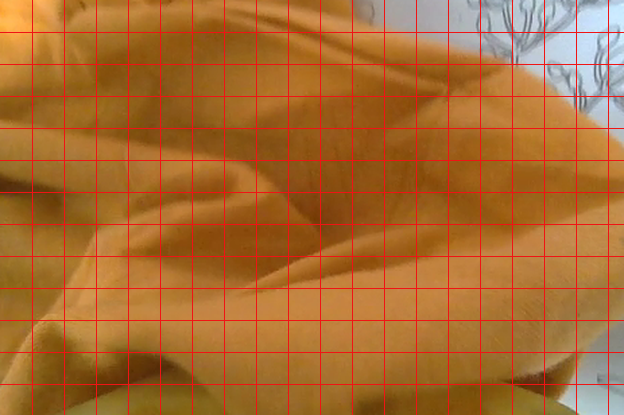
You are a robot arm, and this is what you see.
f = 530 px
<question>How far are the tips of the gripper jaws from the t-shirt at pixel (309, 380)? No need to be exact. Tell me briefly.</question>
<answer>Roughly 3 cm.</answer>
